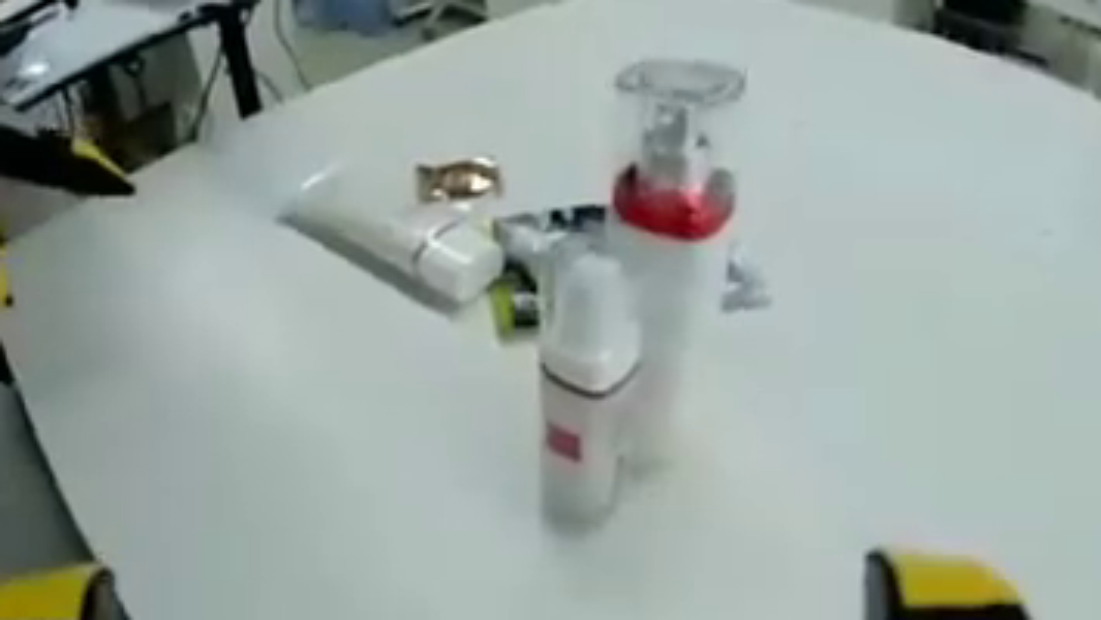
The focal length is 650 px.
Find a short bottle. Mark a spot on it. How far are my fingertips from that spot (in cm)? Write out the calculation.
Where the fingertips would meet: pixel (544, 542), depth ≈ 12.8 cm
Short bottle: pixel (590, 345), depth ≈ 19.7 cm
Forward = object depth - fingertip depth = 19.7 - 12.8 = 6.9 cm
Right of the fingertips ≈ 2.0 cm
Down from the fingertips ≈ -3.5 cm
Straight-line distance = √(forward² + right² + down²) = √(6.9² + 2.0² + (-3.5)²) = 8.0 cm
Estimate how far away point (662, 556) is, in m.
0.234
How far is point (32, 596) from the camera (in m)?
0.079
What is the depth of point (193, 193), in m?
0.517
